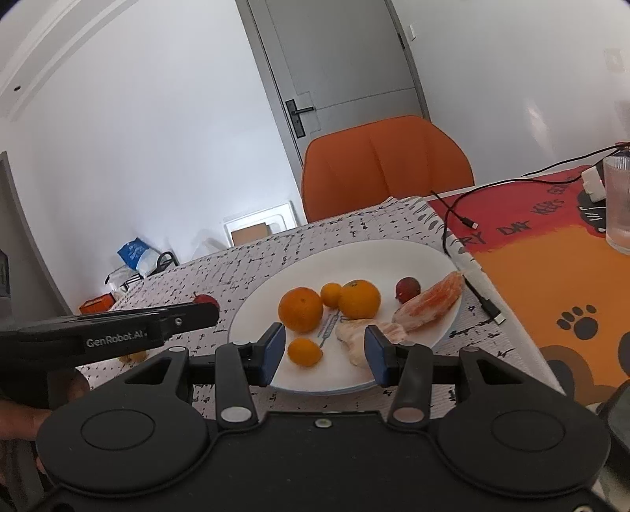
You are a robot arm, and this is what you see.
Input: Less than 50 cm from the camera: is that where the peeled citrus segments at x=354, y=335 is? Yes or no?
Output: yes
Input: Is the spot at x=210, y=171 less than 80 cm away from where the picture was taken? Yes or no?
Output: no
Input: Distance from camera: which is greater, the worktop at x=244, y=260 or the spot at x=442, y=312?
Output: worktop at x=244, y=260
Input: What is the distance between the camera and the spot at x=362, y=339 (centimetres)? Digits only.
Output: 20.6
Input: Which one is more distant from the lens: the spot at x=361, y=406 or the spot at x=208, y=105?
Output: spot at x=208, y=105
